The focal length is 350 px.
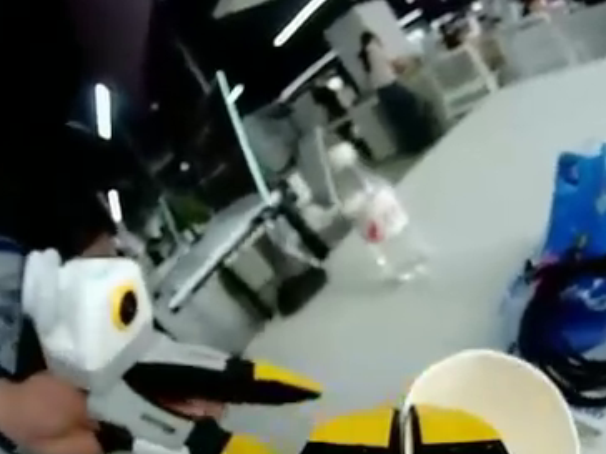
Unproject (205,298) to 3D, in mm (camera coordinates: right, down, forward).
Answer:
(-495, 340, 1687)

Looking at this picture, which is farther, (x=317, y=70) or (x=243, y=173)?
(x=317, y=70)

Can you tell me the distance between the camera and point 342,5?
3574 mm

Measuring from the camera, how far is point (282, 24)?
12.817 feet

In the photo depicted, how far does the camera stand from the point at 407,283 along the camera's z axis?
400mm

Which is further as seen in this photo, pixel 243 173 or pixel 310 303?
pixel 243 173

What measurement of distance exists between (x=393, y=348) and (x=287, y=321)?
0.783 ft

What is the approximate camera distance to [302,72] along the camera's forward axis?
4.277 metres

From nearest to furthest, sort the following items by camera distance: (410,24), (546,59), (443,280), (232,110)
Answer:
(443,280), (232,110), (546,59), (410,24)

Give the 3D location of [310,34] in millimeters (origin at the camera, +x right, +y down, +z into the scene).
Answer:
(-35, -2416, 3991)

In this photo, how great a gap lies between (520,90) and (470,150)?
16.42 inches

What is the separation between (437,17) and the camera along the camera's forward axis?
2.985m

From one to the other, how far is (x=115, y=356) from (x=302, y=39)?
4619mm

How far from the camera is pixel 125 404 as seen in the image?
0.535 ft

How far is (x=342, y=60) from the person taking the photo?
3.853 m

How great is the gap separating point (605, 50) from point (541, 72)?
0.772 feet

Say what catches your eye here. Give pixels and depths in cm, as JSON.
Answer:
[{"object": "cup", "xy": [501, 406], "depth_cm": 10.1}]

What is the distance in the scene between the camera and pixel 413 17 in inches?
124.69
